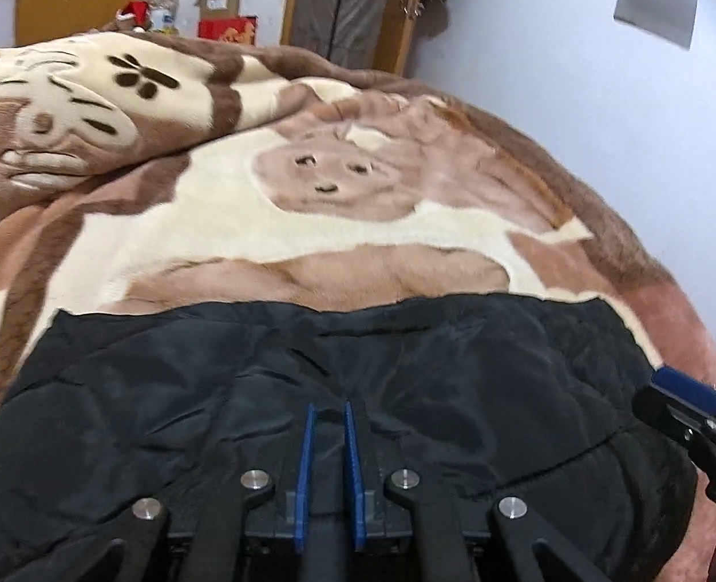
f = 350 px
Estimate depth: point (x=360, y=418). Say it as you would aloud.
eleven centimetres

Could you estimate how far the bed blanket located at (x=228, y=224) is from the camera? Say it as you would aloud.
thirty-seven centimetres

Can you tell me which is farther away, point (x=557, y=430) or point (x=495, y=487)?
point (x=557, y=430)

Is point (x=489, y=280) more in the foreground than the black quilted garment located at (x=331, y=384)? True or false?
false

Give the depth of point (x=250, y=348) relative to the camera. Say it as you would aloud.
sixteen centimetres

